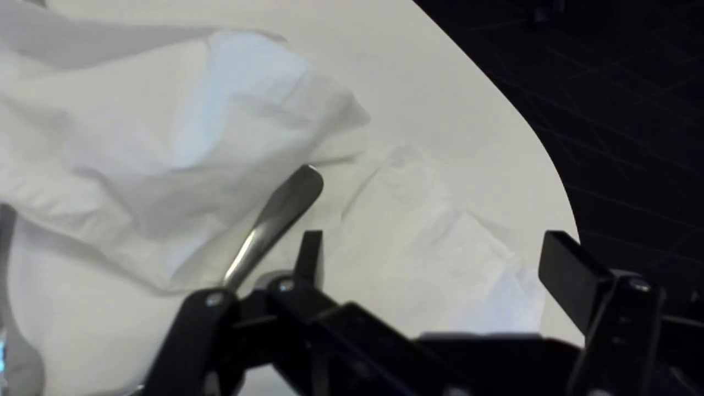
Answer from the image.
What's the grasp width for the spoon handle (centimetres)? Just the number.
1.5
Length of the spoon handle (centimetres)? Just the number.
6.4
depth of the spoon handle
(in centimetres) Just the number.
18.7
